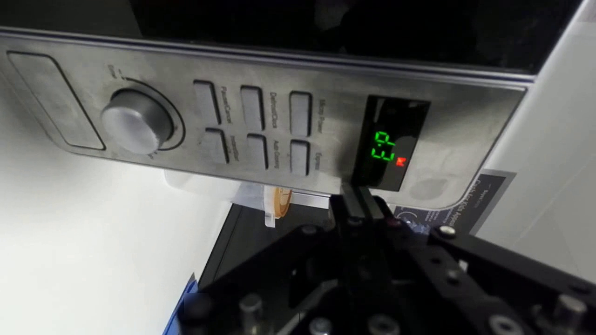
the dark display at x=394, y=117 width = 2.4 cm
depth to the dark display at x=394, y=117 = 14.1 cm
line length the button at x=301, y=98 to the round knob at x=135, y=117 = 7.8 cm
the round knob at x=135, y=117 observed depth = 15.7 cm
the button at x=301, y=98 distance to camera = 14.3 cm
